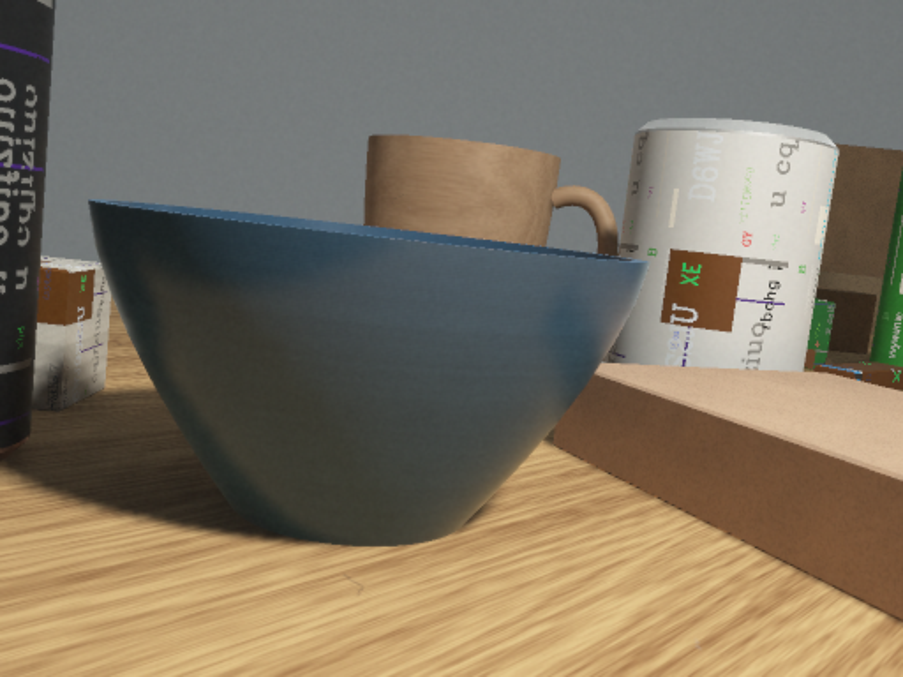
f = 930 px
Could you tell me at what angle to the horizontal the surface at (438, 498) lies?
55 deg
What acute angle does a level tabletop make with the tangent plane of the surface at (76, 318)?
90 deg
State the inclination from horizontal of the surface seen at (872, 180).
90 deg
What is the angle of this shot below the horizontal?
7 deg
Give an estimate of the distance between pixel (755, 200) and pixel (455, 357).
20.0 cm
